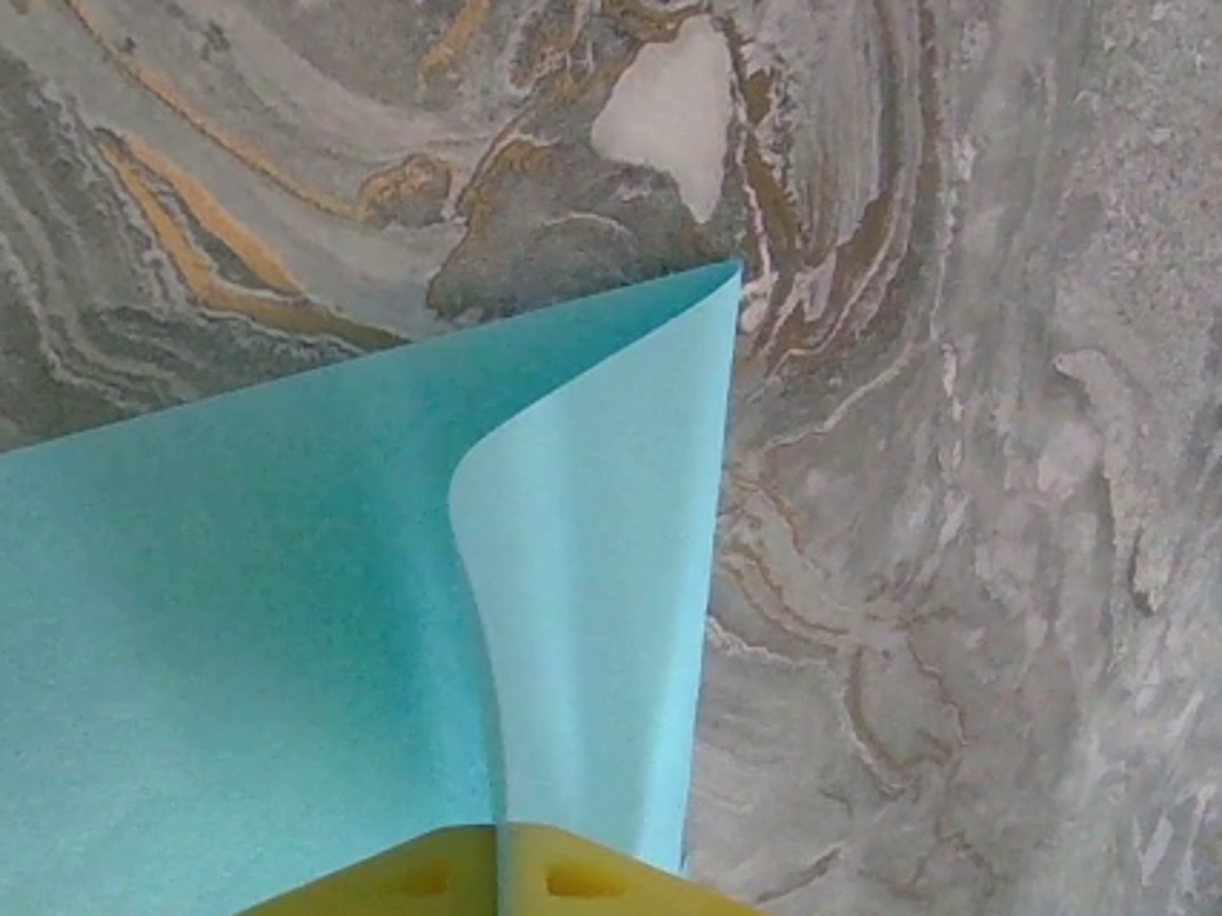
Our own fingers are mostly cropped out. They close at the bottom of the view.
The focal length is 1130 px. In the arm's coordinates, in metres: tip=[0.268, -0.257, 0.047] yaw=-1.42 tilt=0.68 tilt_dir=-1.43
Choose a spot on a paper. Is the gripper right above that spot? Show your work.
Paper: at (207, 642)
Spot straight below the gripper: (313, 722)
Offset right in the image ≈ -0.009 m
Offset up in the image ≈ 0.013 m
Image right, in the arm's axes = (cos(yaw), sin(yaw)) = (cos(-1.42), sin(-1.42)) = (0.150, -0.989)
Image up, in the arm's axes = (-sin(yaw), cos(yaw)) = (0.989, 0.150)
Move = offset right * image right + offset up * image up = -0.009 * (0.150, -0.989) + 0.013 * (0.989, 0.150) = (0.012, 0.011) m
Target = tip + move = (0.268, -0.257) + (0.012, 0.011) = (0.280, -0.246) m
Length of the move = sqrt(0.012^2 + 0.011^2) = 0.016 m
Lined up (within 0.02 m)? 0.016 < 0.02, so yes
